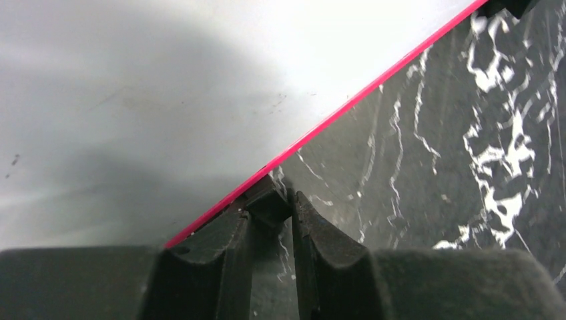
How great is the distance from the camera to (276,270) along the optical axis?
0.519ft

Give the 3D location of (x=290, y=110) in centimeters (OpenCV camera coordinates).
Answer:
(0.7, -2.7, 14.8)

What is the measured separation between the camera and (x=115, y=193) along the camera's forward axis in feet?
0.47

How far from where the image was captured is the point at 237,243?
79 mm

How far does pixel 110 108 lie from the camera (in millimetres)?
137

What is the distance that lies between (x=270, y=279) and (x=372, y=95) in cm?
11.4

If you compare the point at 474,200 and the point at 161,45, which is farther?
the point at 474,200

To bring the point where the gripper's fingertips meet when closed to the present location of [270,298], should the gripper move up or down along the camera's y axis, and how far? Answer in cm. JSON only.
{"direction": "down", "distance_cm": 5.8}

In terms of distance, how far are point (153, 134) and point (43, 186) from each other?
59 millimetres

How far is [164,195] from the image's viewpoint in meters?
0.15

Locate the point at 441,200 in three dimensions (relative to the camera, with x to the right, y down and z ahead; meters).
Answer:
(0.097, 0.022, 0.170)

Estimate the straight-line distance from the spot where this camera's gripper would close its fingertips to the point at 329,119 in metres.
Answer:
0.05

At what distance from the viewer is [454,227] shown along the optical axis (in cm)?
17.4

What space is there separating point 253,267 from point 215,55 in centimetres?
11.1

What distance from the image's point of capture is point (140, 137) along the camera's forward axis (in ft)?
0.46

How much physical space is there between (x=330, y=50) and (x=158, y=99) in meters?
0.09

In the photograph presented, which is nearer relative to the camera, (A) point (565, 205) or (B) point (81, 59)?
(B) point (81, 59)

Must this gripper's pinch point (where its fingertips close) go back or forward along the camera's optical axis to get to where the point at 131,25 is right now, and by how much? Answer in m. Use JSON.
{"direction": "back", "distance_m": 0.019}

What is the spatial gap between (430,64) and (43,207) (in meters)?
0.21

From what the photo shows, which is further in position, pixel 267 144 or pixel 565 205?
pixel 565 205

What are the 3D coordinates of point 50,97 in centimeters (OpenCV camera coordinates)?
(-10.5, -3.1, 13.2)

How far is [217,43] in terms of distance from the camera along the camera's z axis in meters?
0.14

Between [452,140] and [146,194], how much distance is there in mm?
171

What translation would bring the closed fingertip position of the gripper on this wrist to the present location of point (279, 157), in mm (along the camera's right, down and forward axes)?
(4, -20, 1)

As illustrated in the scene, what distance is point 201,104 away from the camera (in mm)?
141
